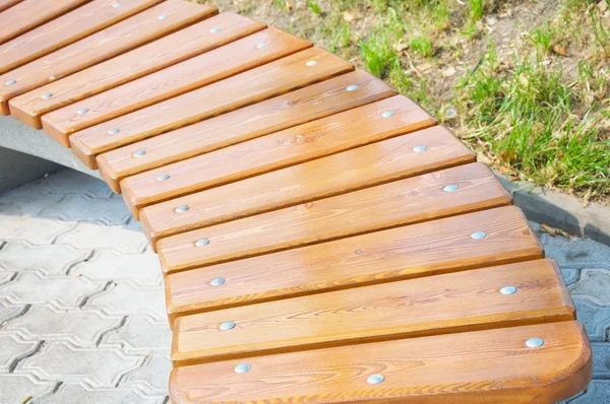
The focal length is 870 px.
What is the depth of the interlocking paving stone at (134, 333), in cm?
346.3
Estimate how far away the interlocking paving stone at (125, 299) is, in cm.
368.8
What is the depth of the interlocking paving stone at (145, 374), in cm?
323.0
